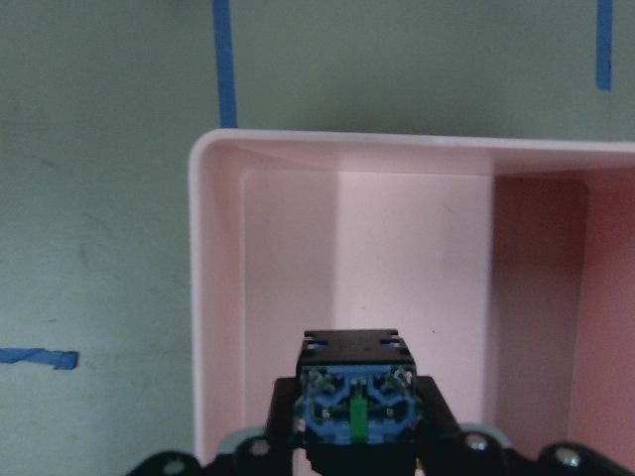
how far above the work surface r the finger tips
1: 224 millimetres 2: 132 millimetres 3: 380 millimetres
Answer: 2: 132 millimetres
